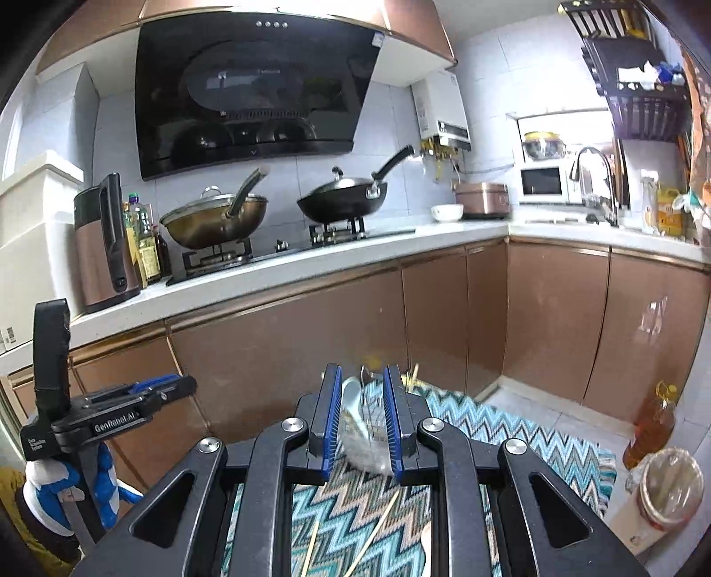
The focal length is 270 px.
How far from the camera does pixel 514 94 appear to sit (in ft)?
3.622

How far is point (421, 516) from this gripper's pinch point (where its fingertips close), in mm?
340

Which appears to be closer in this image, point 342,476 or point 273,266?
point 342,476

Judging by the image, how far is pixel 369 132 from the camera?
119.9 cm

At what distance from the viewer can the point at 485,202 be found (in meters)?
1.305

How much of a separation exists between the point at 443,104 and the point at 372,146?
1.786 ft

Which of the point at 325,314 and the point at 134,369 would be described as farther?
the point at 325,314

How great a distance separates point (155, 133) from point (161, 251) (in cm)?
42.4

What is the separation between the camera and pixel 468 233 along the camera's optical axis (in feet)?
2.712

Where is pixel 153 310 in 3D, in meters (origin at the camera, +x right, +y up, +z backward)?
(-0.381, -0.016, -0.394)

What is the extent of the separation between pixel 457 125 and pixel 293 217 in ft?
3.687

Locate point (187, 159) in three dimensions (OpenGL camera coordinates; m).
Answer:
(-0.636, 0.520, -0.748)

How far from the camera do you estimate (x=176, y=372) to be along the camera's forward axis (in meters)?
0.438

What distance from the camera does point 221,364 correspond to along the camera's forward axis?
0.492m

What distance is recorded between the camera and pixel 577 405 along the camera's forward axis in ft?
2.762

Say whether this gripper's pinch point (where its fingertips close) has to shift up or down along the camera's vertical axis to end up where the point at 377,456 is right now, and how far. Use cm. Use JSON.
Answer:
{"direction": "down", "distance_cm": 20.7}

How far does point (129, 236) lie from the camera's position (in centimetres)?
48.8

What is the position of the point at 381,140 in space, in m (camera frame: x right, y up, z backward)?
(0.102, 0.841, -1.244)

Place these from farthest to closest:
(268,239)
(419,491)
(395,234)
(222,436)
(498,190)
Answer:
(498,190) → (268,239) → (395,234) → (222,436) → (419,491)

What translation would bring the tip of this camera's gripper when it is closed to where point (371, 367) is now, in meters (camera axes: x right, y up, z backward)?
(0.025, -0.137, -0.581)

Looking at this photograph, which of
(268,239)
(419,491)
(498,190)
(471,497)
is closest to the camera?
(471,497)

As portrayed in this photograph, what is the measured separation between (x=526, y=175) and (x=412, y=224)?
76.9 centimetres

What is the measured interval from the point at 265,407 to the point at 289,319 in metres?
0.213

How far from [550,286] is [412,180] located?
0.914 meters

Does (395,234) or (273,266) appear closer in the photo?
(273,266)

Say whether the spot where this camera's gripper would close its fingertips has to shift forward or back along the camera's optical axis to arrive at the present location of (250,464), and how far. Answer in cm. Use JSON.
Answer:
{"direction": "back", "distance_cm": 7.1}

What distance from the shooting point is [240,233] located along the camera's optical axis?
0.693 m
